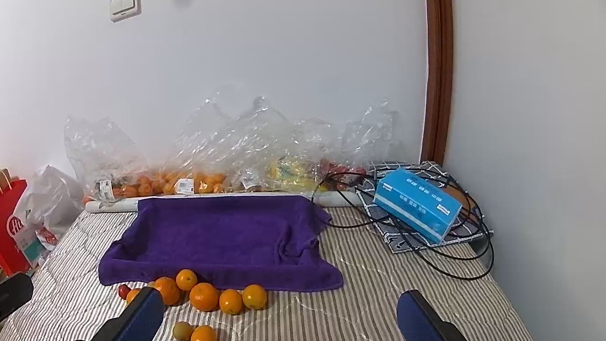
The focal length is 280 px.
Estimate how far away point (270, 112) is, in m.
0.63
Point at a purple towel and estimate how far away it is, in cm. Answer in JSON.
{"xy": [239, 241], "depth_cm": 48.7}
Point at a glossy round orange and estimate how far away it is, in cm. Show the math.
Pixel: (204, 295)
Opposite edges: (203, 282), (203, 311)
Span in pixels = 311 − 282 = 29 px
Actual span ≈ 4.0 cm
Depth = focal length × actual span ÷ span in pixels = 280 × 4.0 ÷ 29 = 38.6 cm
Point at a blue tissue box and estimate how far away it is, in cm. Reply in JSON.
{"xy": [403, 194], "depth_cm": 45.7}
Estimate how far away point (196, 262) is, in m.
0.44
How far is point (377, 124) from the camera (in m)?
0.62
